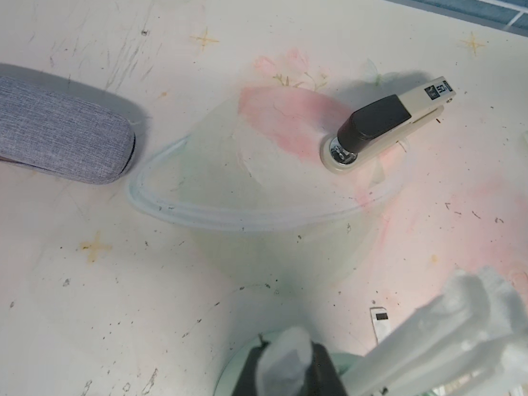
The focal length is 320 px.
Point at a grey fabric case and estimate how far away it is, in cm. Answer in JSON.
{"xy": [18, 126], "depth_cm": 24.0}
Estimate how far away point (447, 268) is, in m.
0.29
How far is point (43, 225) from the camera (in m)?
0.25
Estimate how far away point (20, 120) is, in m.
0.24
